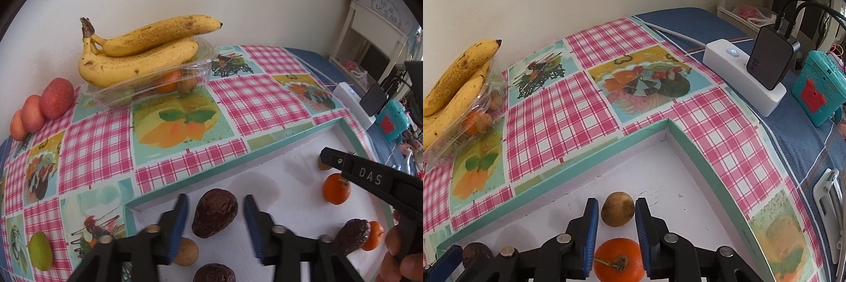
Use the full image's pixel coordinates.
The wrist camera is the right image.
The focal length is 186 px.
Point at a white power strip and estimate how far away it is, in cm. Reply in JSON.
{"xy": [745, 75], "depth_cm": 15.5}
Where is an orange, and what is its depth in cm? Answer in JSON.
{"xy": [619, 263], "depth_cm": 9.7}
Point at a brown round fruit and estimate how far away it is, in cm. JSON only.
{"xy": [617, 213], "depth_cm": 12.1}
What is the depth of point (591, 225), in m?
0.087
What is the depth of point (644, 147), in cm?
15.3
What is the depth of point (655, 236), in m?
0.077
